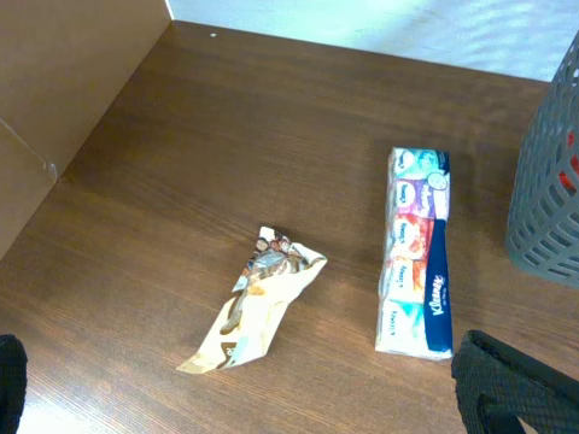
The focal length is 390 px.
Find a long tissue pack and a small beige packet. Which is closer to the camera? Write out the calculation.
Long tissue pack: at (415, 306), depth ≈ 43.5 cm
Small beige packet: at (284, 267), depth ≈ 48.0 cm
Comparison: 43.5 < 48.0
Answer: long tissue pack
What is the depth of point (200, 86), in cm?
72.1
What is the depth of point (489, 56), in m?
0.617
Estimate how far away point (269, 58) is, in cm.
72.7
